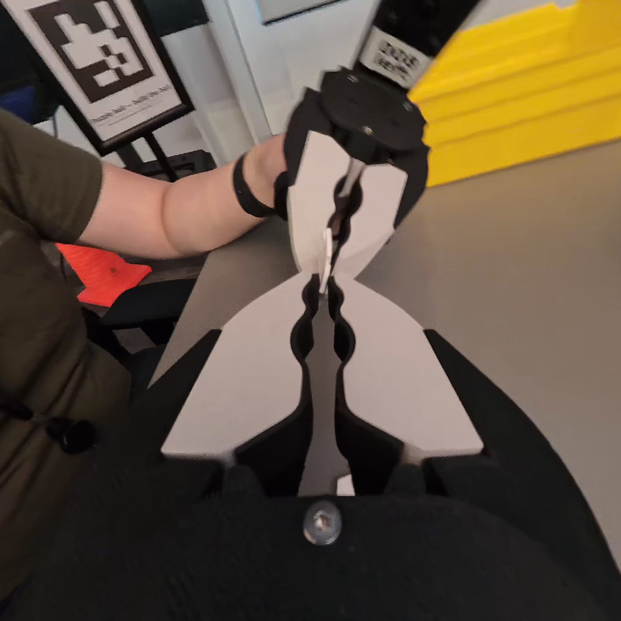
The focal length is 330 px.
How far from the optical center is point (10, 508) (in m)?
0.311

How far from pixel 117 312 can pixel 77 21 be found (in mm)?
552

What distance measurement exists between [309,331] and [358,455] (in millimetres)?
41

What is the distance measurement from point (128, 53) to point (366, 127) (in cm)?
76.5

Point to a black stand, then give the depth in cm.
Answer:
[84,42], 63.3 cm

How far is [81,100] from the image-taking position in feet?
2.192

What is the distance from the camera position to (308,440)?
81 millimetres

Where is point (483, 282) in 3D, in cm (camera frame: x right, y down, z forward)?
(14.4, -2.3, 26.3)

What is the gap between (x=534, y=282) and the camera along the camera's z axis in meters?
0.248

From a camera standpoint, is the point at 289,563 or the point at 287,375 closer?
the point at 289,563

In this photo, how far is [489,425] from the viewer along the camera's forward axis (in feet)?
0.224

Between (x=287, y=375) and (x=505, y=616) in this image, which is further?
(x=287, y=375)

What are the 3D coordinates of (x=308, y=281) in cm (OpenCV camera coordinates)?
(0.0, -1.1, 11.8)

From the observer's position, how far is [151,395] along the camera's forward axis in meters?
0.079

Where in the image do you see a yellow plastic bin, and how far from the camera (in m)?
[563, 72], 0.278 m

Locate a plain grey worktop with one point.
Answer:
[529, 284]

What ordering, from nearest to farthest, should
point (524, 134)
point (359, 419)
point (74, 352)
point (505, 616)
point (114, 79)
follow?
point (505, 616), point (359, 419), point (524, 134), point (74, 352), point (114, 79)

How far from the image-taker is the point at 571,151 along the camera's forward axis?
342 millimetres

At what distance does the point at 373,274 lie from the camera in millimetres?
306

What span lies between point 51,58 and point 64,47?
31 millimetres
